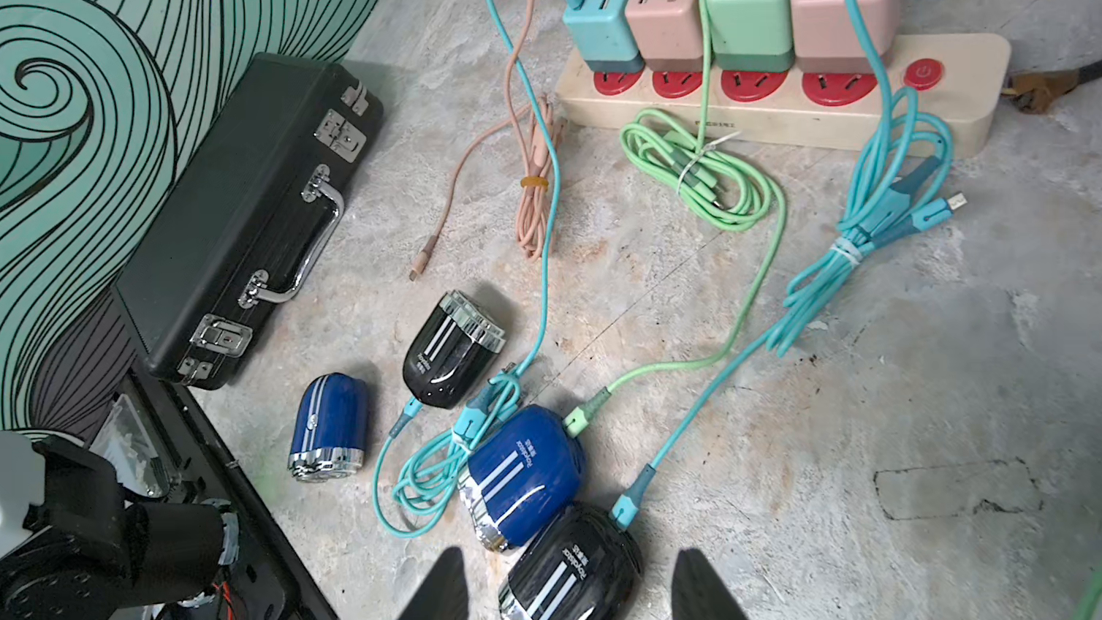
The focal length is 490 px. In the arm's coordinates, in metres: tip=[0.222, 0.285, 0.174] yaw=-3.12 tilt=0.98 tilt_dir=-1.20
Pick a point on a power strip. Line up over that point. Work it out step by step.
Power strip: pixel (966, 58)
Where the gripper would land: (730, 558)
Gap right in the picture ≈ 0.140 m
Gap up in the picture ≈ 0.202 m
Picture right, in the arm's axes = (cos(yaw), sin(yaw)) = (cos(-3.12), sin(-3.12)) = (-1.000, -0.022)
Picture up, in the arm's axes = (-sin(yaw), cos(yaw)) = (0.022, -1.000)
Move = gap right × picture right + gap up × picture up = 0.140 × (-1.000, -0.022) + 0.202 × (0.022, -1.000) = (-0.136, -0.205) m
Target = tip + move = (0.222, 0.285) + (-0.136, -0.205) = (0.086, 0.080) m
Length of the move = √((-0.136)² + (-0.205)²) = 0.246 m
Lined up to begin with (within 0.02 m)? 0.246 ≥ 0.02, so no
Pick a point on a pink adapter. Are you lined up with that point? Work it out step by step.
Pink adapter: pixel (824, 37)
Where the gripper would land: (730, 558)
Gap right in the picture ≈ 0.083 m
Gap up in the picture ≈ 0.212 m
Picture right, in the arm's axes = (cos(yaw), sin(yaw)) = (cos(-3.12), sin(-3.12)) = (-1.000, -0.022)
Picture up, in the arm's axes = (-sin(yaw), cos(yaw)) = (0.022, -1.000)
Move = gap right × picture right + gap up × picture up = 0.083 × (-1.000, -0.022) + 0.212 × (0.022, -1.000) = (-0.078, -0.214) m
Target = tip + move = (0.222, 0.285) + (-0.078, -0.214) = (0.144, 0.071) m
Length of the move = √((-0.078)² + (-0.214)²) = 0.228 m
Lined up (within 0.02 m)? 0.228 ≥ 0.02, so no
